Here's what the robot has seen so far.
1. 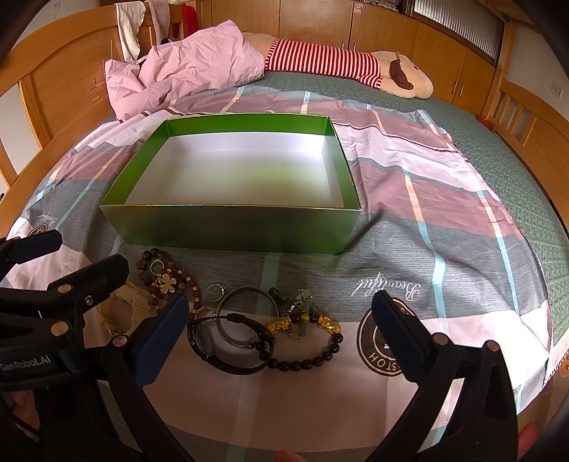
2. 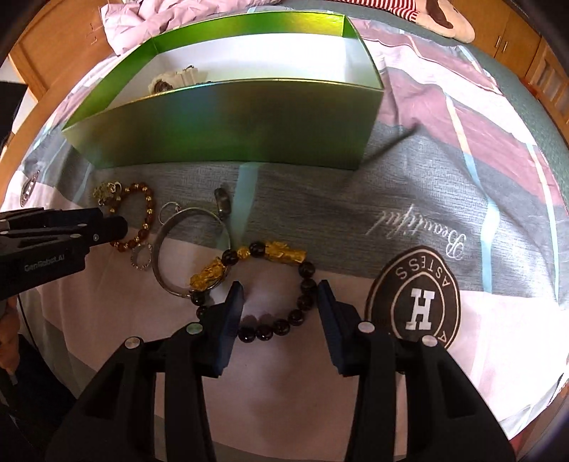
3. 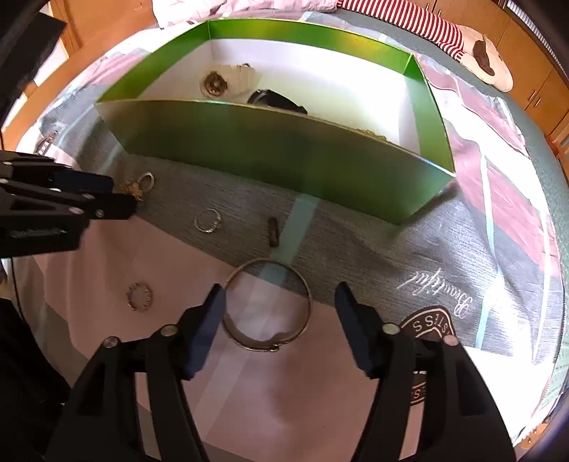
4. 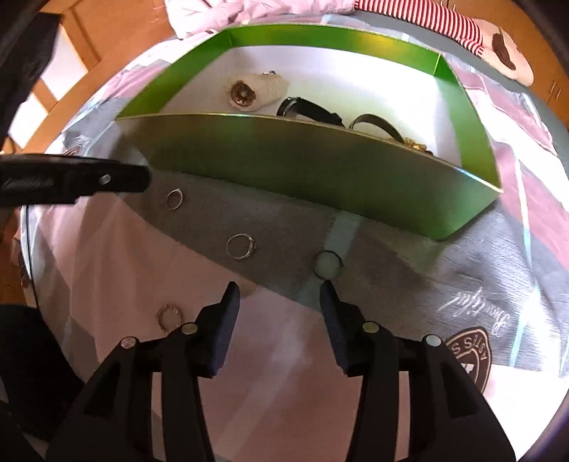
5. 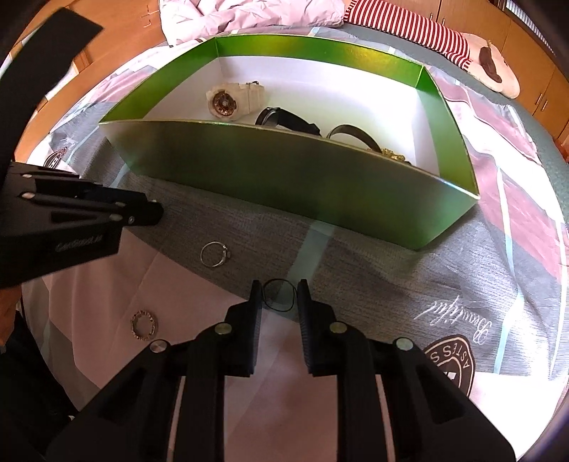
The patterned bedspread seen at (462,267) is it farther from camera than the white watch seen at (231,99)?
no
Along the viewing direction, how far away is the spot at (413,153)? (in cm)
18.4
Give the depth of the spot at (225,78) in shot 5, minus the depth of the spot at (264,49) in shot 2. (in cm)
4.1
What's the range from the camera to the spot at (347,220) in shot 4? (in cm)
14.1
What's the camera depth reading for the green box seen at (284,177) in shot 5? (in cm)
12.3
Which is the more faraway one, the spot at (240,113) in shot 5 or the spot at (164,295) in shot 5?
spot at (240,113) in shot 5
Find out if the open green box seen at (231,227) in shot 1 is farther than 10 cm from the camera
yes
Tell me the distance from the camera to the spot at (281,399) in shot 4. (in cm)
10.8
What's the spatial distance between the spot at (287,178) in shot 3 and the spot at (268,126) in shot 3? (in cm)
4.7
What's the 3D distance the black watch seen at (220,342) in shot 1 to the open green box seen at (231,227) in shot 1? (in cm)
10.9
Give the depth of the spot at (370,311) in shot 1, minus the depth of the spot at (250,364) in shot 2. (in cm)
8.7
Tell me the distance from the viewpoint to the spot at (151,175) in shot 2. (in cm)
16.4
